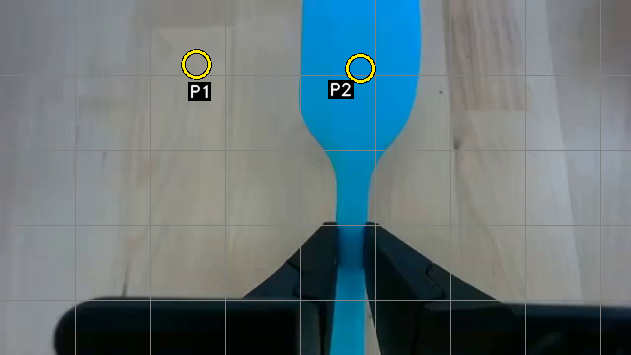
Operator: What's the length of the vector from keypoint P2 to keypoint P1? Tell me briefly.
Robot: Best guess: 7.7 cm.
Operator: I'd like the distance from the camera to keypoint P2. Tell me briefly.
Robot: Close to 10.8 cm.
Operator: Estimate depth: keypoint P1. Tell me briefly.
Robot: That's 14.0 cm.
